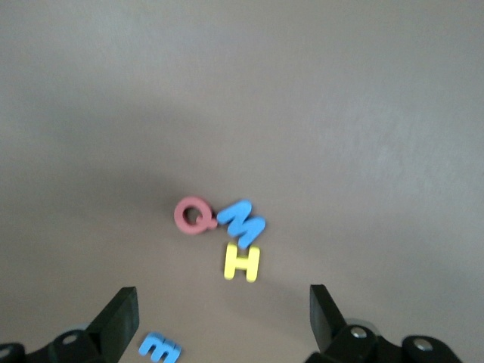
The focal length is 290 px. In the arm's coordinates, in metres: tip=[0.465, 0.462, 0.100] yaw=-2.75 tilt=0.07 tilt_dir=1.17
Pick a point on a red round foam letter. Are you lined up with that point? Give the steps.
Red round foam letter: at (206, 222)
Spot straight below the gripper: (235, 233)
Gap right in the image ≈ -0.025 m
Gap up in the image ≈ 0.010 m
Image right, in the arm's axes = (cos(yaw), sin(yaw)) = (cos(-2.75), sin(-2.75)) = (-0.924, -0.382)
Image up, in the arm's axes = (-sin(yaw), cos(yaw)) = (0.382, -0.924)
Move = gap right × image right + gap up × image up = -0.025 × (-0.924, -0.382) + 0.010 × (0.382, -0.924) = (0.027, 0.000) m
Target = tip + move = (0.465, 0.462) + (0.027, 0.000) = (0.492, 0.462) m
Length of the move = √(0.027² + 0.000²) = 0.027 m
Lined up (within 0.02 m)? 0.027 ≥ 0.02, so no
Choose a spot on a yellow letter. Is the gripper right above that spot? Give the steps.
Yellow letter: at (249, 264)
Spot straight below the gripper: (235, 233)
Gap right in the image ≈ 0.013 m
Gap up in the image ≈ -0.029 m
Image right, in the arm's axes = (cos(yaw), sin(yaw)) = (cos(-2.75), sin(-2.75)) = (-0.924, -0.382)
Image up, in the arm's axes = (-sin(yaw), cos(yaw)) = (0.382, -0.924)
Move = gap right × image right + gap up × image up = 0.013 × (-0.924, -0.382) + (-0.029) × (0.382, -0.924) = (-0.023, 0.022) m
Target = tip + move = (0.465, 0.462) + (-0.023, 0.022) = (0.442, 0.484) m
Length of the move = √((-0.023)² + 0.022²) = 0.032 m
Lined up (within 0.02 m)? 0.032 ≥ 0.02, so no
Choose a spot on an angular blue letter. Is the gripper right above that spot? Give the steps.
Angular blue letter: at (249, 228)
Spot straight below the gripper: (235, 233)
Gap right in the image ≈ 0.013 m
Gap up in the image ≈ 0.005 m
Image right, in the arm's axes = (cos(yaw), sin(yaw)) = (cos(-2.75), sin(-2.75)) = (-0.924, -0.382)
Image up, in the arm's axes = (-sin(yaw), cos(yaw)) = (0.382, -0.924)
Move = gap right × image right + gap up × image up = 0.013 × (-0.924, -0.382) + 0.005 × (0.382, -0.924) = (-0.010, -0.010) m
Target = tip + move = (0.465, 0.462) + (-0.010, -0.010) = (0.455, 0.452) m
Length of the move = √((-0.010)² + (-0.010)²) = 0.014 m
Lined up (within 0.02 m)? 0.014 < 0.02, so yes
